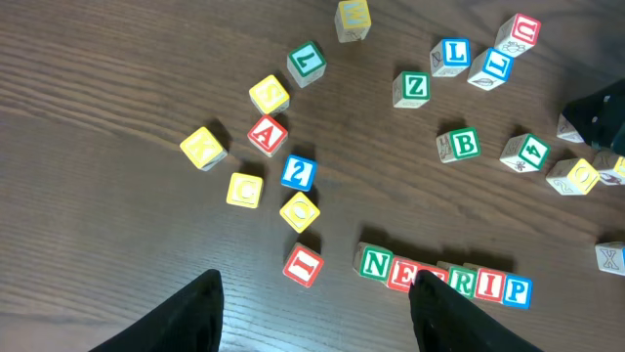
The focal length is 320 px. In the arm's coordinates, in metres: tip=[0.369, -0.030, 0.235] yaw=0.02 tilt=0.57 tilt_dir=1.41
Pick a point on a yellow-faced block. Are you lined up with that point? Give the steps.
Yellow-faced block: at (300, 213)
Where the gripper would land: (286, 232)
Gap right in the picture ~ 0.011 m
Gap up in the picture ~ 0.021 m
Picture right, in the arm's axes = (cos(yaw), sin(yaw)) = (cos(0.02), sin(0.02)) = (1.000, 0.020)
Picture up, in the arm's axes = (-sin(yaw), cos(yaw)) = (-0.020, 1.000)
Move = gap right * picture right + gap up * picture up = 0.011 * (1.000, 0.020) + 0.021 * (-0.020, 1.000) = (0.011, 0.021) m
New position = tip + move = (0.369, -0.030) + (0.011, 0.021) = (0.380, -0.009) m
Length of the move = sqrt(0.011**2 + 0.021**2) = 0.024 m
Lined up (within 0.02 m)? 0.024 >= 0.02, so no
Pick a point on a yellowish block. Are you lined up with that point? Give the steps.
Yellowish block: at (205, 152)
Where the gripper would land: (286, 232)
Gap right in the picture ~ -0.080 m
Gap up in the picture ~ 0.078 m
Picture right, in the arm's axes = (cos(yaw), sin(yaw)) = (cos(0.02), sin(0.02)) = (1.000, 0.020)
Picture up, in the arm's axes = (-sin(yaw), cos(yaw)) = (-0.020, 1.000)
Move = gap right * picture right + gap up * picture up = -0.080 * (1.000, 0.020) + 0.078 * (-0.020, 1.000) = (-0.082, 0.076) m
New position = tip + move = (0.369, -0.030) + (-0.082, 0.076) = (0.287, 0.046) m
Length of the move = sqrt((-0.082)**2 + 0.076**2) = 0.112 m
Lined up (within 0.02 m)? 0.112 >= 0.02, so no
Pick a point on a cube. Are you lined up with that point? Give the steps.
Cube: at (525, 151)
Where the gripper would land: (286, 232)
Gap right in the picture ~ 0.251 m
Gap up in the picture ~ 0.089 m
Picture right, in the arm's axes = (cos(yaw), sin(yaw)) = (cos(0.02), sin(0.02)) = (1.000, 0.020)
Picture up, in the arm's axes = (-sin(yaw), cos(yaw)) = (-0.020, 1.000)
Move = gap right * picture right + gap up * picture up = 0.251 * (1.000, 0.020) + 0.089 * (-0.020, 1.000) = (0.249, 0.094) m
New position = tip + move = (0.369, -0.030) + (0.249, 0.094) = (0.618, 0.064) m
Length of the move = sqrt(0.249**2 + 0.094**2) = 0.266 m
Lined up (within 0.02 m)? 0.266 >= 0.02, so no
